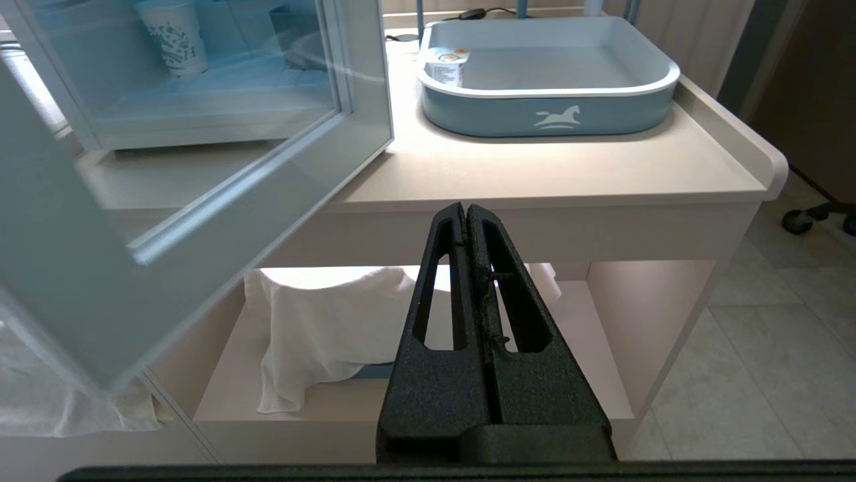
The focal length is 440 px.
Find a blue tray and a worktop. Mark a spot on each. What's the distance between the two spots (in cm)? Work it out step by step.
Blue tray: at (602, 113), depth: about 52.8 cm
Worktop: at (568, 168), depth: about 49.2 cm
Offset in the image plane: about 9.0 cm
Depth offset = 52.8 - 49.2 = 3.6 cm
Distance = sqrt(offset in the image plane^2 + depth offset^2) = sqrt(9.0^2 + 3.6^2) = 9.7 cm
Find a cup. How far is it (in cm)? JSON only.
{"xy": [176, 37], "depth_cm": 58.3}
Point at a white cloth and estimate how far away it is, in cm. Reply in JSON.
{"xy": [322, 335], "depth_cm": 76.5}
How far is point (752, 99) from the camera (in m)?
2.065
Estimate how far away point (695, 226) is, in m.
0.485
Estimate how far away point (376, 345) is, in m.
0.776
